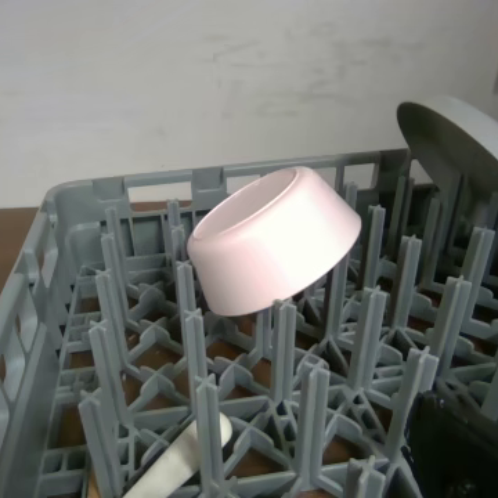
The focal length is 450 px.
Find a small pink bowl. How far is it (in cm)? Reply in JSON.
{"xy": [278, 241], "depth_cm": 26.1}
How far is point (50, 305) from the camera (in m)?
0.338
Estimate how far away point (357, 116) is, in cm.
58.9
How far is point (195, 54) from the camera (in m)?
0.558
